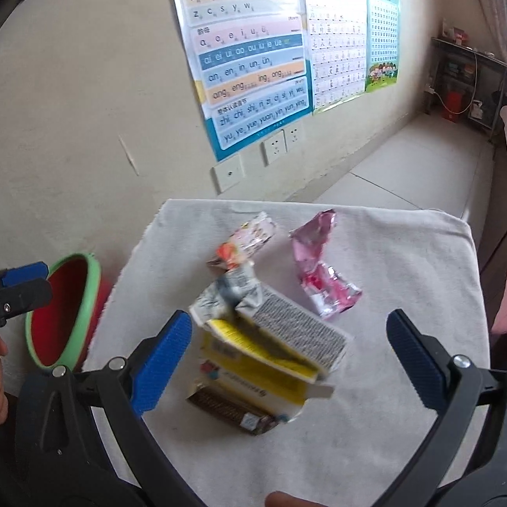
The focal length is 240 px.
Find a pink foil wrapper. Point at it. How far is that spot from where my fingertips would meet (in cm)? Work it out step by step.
Where the fingertips would meet: at (292, 311), depth ≈ 12.9 cm
Pink foil wrapper: at (329, 291), depth ≈ 26.3 cm
Forward = object depth − fingertip depth = 26.3 − 12.9 = 13.4 cm
Right of the fingertips ≈ 4.3 cm
Down from the fingertips ≈ 1.5 cm
Straight-line distance = √(forward² + right² + down²) = √(13.4² + 4.3² + 1.5²) = 14.2 cm
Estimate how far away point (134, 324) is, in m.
0.269
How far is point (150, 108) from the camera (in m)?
0.375
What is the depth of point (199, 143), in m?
0.518
